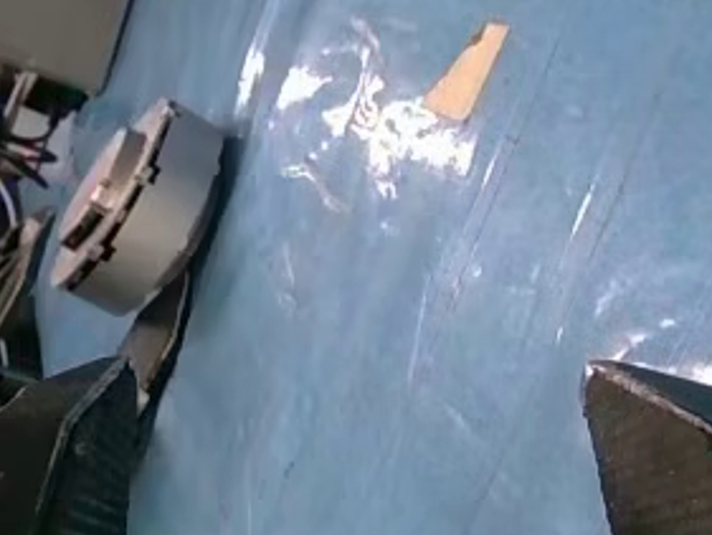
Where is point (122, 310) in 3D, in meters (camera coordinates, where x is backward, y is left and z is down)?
(-0.377, 0.089, 0.017)

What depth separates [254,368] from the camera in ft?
0.929

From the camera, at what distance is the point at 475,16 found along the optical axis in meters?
0.225

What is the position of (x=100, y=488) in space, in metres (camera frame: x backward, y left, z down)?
(-0.083, 0.022, 0.019)

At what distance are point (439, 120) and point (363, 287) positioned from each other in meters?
0.043

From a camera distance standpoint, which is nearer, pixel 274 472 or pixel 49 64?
pixel 274 472

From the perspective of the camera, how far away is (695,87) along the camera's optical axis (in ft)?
0.520

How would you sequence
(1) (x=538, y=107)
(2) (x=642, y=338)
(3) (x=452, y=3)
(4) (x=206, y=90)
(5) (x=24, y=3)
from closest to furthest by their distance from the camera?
(2) (x=642, y=338) → (1) (x=538, y=107) → (3) (x=452, y=3) → (4) (x=206, y=90) → (5) (x=24, y=3)

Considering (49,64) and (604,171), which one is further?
(49,64)

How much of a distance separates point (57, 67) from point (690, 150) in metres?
0.654

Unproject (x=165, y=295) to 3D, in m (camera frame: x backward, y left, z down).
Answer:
(-0.373, 0.072, 0.011)

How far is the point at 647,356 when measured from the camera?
15.1cm

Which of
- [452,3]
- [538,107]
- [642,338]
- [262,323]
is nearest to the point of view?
[642,338]

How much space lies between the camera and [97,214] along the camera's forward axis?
0.364m

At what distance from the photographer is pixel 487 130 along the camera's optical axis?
0.208 meters

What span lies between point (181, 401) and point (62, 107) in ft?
1.827

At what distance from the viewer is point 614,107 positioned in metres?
0.174

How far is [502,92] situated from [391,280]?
48mm

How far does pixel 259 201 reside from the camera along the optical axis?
320 mm

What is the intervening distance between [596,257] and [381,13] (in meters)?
0.129

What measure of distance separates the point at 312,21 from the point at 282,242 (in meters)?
0.077

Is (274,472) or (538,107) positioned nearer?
(538,107)

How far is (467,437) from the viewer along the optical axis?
7.19 inches
